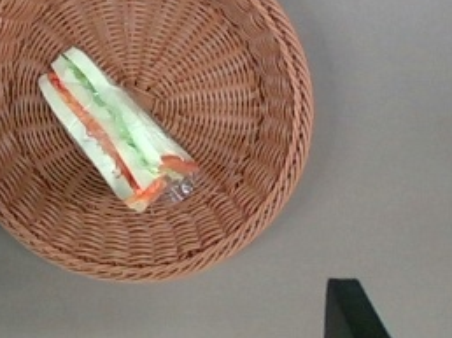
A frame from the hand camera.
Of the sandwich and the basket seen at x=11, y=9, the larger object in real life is the basket.
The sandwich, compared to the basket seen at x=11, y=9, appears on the right side in the image.
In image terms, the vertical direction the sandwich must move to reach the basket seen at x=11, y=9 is up.
